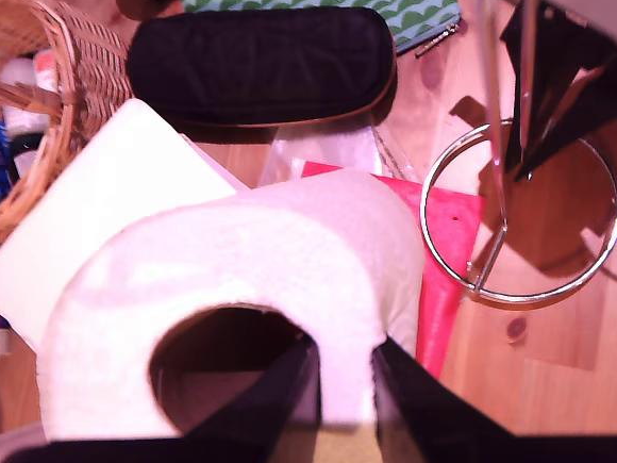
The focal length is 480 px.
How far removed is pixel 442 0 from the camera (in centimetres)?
39.2

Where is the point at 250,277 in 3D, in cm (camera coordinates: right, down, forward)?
(-1.4, 1.1, 11.7)

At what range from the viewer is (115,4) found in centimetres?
53.6

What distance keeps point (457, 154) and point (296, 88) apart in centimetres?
14.1

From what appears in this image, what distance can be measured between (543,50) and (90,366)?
9.18 inches

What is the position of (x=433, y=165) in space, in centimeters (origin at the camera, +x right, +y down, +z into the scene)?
(10.3, -5.4, 39.2)

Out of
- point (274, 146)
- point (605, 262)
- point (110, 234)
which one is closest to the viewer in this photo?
point (605, 262)

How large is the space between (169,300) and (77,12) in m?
0.405

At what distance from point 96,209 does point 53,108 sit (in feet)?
0.262

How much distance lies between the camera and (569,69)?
0.794 ft

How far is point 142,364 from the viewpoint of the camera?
0.120 meters

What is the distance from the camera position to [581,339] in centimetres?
34.0

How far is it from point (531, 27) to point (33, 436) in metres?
0.430

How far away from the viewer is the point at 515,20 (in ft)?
0.786

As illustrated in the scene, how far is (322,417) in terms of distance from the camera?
0.374 ft

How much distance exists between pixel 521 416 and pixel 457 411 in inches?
12.25

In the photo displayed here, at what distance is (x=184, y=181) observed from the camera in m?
0.377

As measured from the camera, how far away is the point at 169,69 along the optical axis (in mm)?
421

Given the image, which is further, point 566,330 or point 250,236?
point 566,330

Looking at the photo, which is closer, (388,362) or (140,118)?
(388,362)

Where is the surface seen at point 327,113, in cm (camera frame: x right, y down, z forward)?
(1.5, -9.6, 39.3)

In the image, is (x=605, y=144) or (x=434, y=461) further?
(x=605, y=144)

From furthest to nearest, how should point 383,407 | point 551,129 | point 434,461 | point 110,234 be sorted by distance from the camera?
point 110,234, point 551,129, point 383,407, point 434,461
